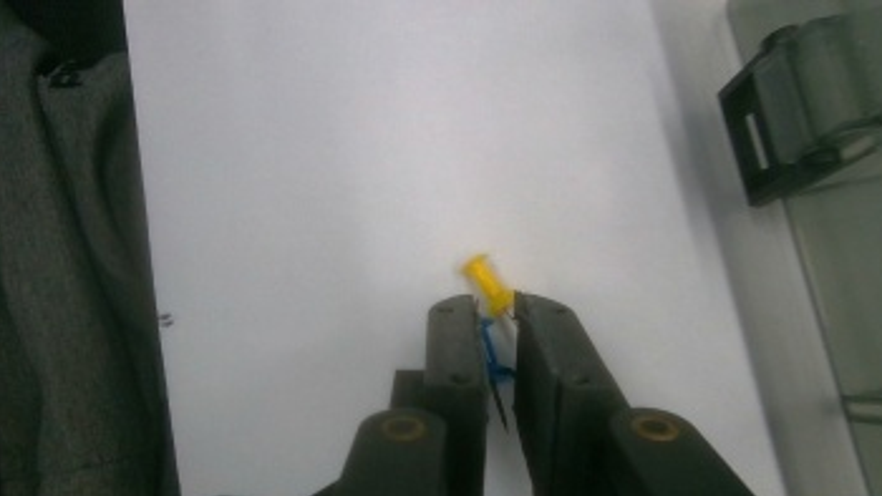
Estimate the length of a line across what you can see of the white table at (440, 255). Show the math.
Physical size ≈ 12.7 cm
Edges: (154, 255), (721, 255)
Apparent size = 721 - 154 = 567 px
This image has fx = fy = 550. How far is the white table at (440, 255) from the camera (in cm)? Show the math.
Depth = focal length * physical size / apparent size = 550 * 12.7 / 567 = 12.3 cm
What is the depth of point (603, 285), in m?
0.120
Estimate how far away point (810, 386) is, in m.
0.117
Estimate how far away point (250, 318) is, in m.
0.121
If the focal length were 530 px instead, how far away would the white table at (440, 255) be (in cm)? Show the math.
Depth = focal length * physical size / apparent size = 530 * 12.7 / 567 = 11.9 cm
